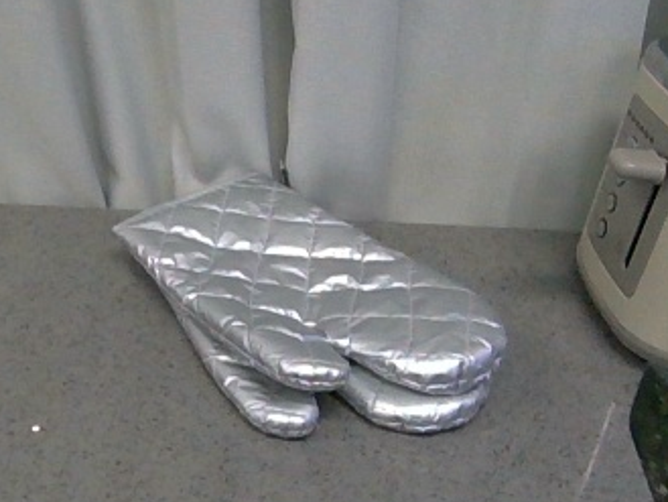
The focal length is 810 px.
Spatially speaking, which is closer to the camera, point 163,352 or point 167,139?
point 163,352

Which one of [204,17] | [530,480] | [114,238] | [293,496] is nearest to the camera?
[293,496]

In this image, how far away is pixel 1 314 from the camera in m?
0.546

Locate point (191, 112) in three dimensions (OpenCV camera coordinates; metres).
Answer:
(-0.114, -0.110, 0.639)

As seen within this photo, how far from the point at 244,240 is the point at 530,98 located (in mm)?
253

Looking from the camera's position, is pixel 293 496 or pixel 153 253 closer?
pixel 293 496

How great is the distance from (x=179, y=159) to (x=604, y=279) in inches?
13.33

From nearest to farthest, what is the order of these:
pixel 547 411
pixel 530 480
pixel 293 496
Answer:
pixel 293 496
pixel 530 480
pixel 547 411

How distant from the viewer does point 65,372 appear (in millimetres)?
506

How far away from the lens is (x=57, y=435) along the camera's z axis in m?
0.461

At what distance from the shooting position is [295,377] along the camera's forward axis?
18.31 inches

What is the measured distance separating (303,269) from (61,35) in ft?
0.856

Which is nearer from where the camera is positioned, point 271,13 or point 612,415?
point 612,415

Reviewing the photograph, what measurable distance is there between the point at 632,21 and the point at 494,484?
35.7cm

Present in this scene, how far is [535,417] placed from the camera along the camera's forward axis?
1.743 ft

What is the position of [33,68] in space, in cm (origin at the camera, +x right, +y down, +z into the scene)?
(-23.6, -14.5, 61.2)

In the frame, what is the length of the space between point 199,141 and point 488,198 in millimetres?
248

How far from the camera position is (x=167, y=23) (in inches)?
23.96

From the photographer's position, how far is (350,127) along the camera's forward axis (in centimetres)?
65.2

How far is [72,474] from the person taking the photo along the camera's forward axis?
0.439 metres

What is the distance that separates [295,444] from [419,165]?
11.58 inches

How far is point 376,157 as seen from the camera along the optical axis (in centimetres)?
67.5

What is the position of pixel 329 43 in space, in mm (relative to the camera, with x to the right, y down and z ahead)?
(-4, -154, 607)
